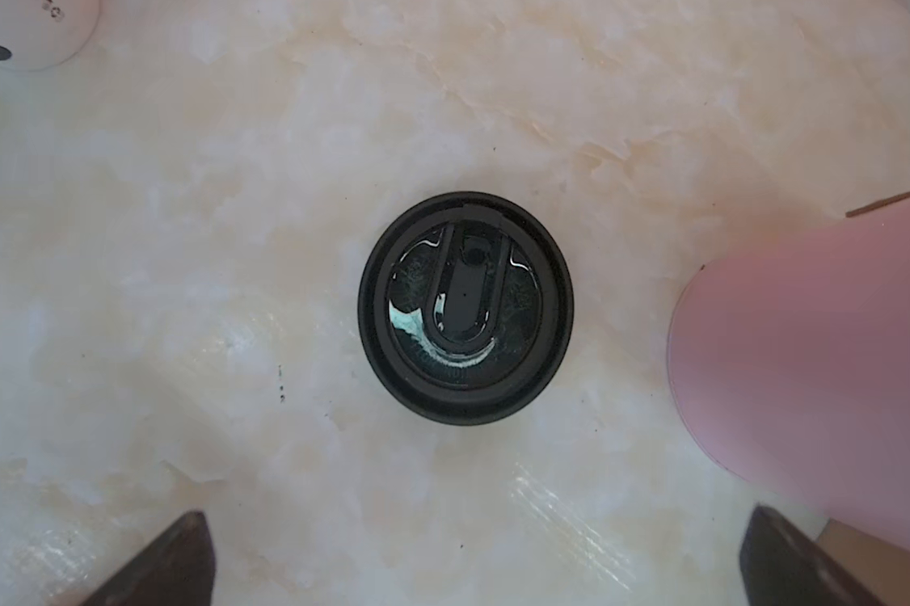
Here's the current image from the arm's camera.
| forward distance from the fingertips along the gripper's pointing direction to the black round lid | 129 mm |
| the black round lid side-to-side offset from the gripper axis | left by 4 mm |
